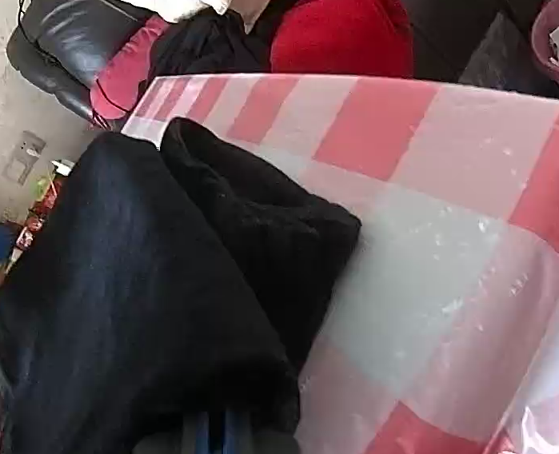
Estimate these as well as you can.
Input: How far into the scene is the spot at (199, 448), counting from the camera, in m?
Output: 0.092 metres
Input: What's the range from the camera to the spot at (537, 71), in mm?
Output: 820 millimetres
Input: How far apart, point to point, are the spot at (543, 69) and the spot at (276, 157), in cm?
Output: 74.2 centimetres
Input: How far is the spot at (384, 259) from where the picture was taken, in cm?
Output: 15.8 centimetres
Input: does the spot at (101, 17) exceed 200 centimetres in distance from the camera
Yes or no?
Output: no
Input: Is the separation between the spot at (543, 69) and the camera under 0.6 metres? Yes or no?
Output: no
